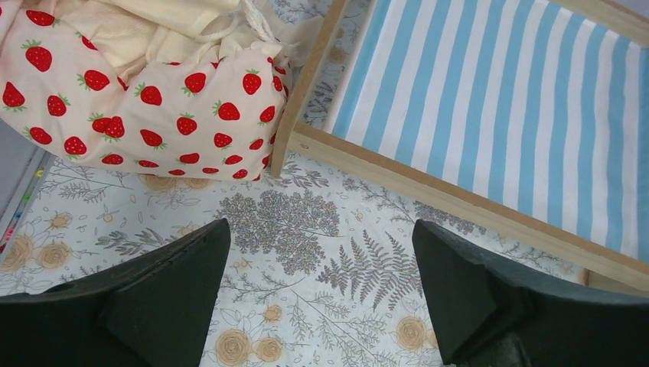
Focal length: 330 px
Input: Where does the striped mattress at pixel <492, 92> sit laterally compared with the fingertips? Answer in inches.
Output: right: 8.5
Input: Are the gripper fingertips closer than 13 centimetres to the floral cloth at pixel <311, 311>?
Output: Nope
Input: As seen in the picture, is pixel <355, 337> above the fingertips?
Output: Nope
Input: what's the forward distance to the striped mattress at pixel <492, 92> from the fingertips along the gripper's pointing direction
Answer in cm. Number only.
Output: 28.4
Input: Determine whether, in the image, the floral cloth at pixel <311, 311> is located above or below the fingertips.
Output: Below
